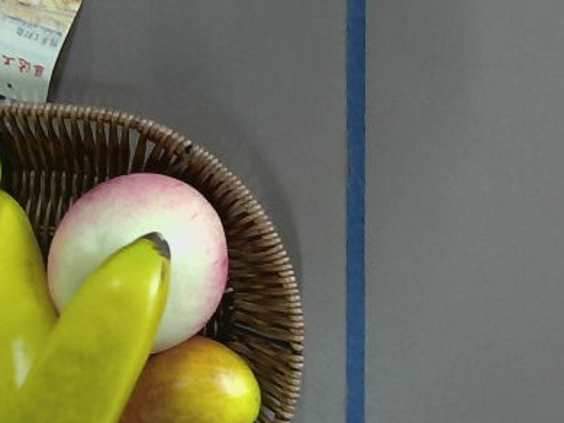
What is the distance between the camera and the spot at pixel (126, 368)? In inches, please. The distance between the lens and the spot at pixel (126, 368) is 9.9 inches.
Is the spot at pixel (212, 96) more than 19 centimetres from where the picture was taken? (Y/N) Y.
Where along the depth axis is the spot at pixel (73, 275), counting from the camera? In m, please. Looking through the camera, the spot at pixel (73, 275) is about 0.291 metres away.
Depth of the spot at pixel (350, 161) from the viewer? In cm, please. The spot at pixel (350, 161) sits 36.1 centimetres from the camera.
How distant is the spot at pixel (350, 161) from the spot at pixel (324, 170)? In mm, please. In the real scene, the spot at pixel (324, 170) and the spot at pixel (350, 161) are separated by 15 millimetres, point to point.
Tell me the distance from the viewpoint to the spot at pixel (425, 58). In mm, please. Measured from the camera, the spot at pixel (425, 58) is 356 millimetres away.
